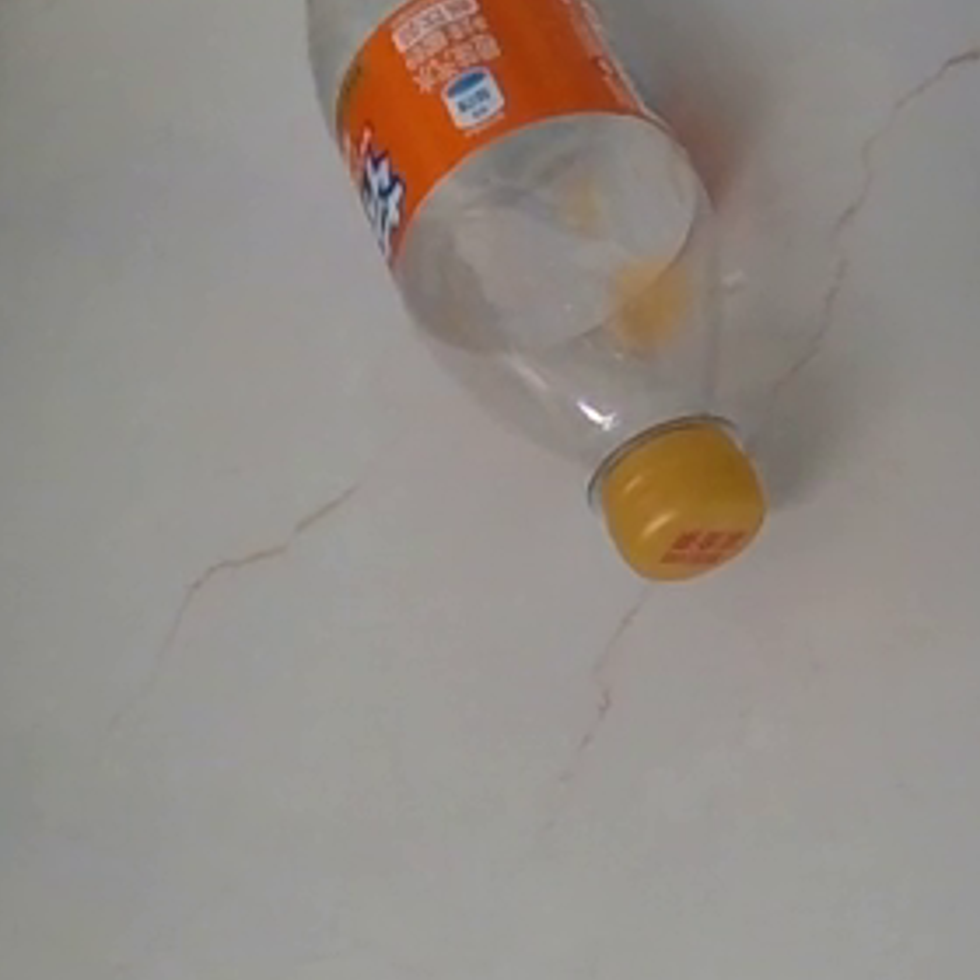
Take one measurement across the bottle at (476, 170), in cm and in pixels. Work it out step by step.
Physical span ≈ 6.2 cm
Edge pixels: (376, 232), (627, 78)
Span in pixels = √((627 − 376)² + (232 − 78)²) = 294 px
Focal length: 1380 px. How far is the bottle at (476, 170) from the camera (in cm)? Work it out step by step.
Distance from the camera = focal length × physical span / span in pixels = 1380 × 6.2 / 294 = 29.1 cm
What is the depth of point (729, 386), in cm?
31.0
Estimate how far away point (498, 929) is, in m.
0.32
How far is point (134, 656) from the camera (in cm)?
41.8
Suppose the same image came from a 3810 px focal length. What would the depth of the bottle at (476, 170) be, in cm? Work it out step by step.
Distance from the camera = focal length × physical span / span in pixels = 3810 × 6.2 / 294 = 80.3 cm
